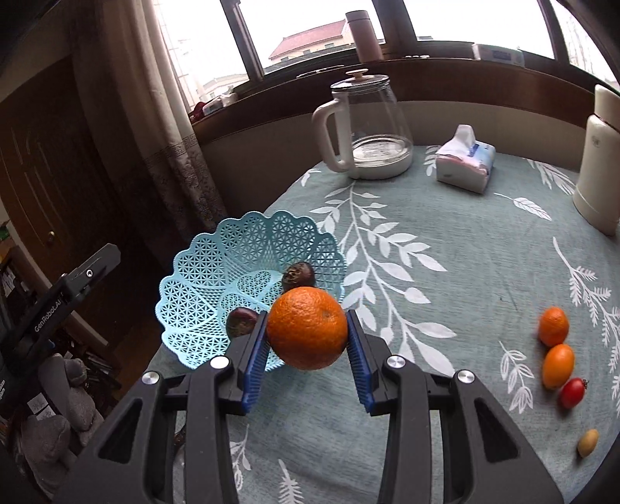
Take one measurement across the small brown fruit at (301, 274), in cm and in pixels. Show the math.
Physical size ≈ 3.6 cm
Opposite edges: (282, 278), (313, 272)
Size in the image = √((313 − 282)² + (278 − 272)²) = 32 px
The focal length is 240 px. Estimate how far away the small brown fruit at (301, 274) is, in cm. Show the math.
Depth = focal length × physical size / size in the image = 240 × 3.6 / 32 = 27.0 cm
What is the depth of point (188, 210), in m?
1.02
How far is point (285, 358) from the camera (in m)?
0.10
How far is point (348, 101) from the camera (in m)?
0.34
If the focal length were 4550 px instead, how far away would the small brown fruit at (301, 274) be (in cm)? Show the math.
Depth = focal length × physical size / size in the image = 4550 × 3.6 / 32 = 511.9 cm
